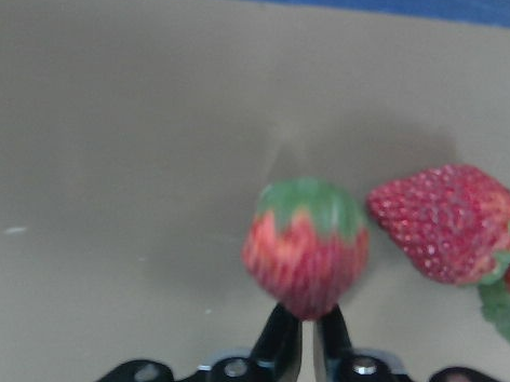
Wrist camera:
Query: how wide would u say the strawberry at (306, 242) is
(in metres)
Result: To fit around the strawberry at (306, 242), the fingers should spread 0.03 m.
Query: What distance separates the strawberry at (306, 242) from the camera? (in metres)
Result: The depth of the strawberry at (306, 242) is 0.12 m.
